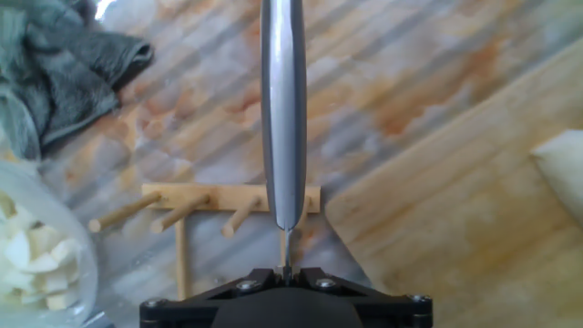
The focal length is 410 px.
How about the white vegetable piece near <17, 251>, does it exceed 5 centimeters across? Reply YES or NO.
NO
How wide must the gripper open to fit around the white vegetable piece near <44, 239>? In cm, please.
2.7 centimeters
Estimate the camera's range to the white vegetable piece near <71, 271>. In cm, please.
36.2 centimeters
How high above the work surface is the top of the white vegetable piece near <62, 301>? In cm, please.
2.8 centimeters
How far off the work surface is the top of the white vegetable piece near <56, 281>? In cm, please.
3.8 centimeters
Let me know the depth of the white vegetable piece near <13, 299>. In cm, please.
36.8 centimeters
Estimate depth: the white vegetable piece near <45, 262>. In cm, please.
34.7 centimeters
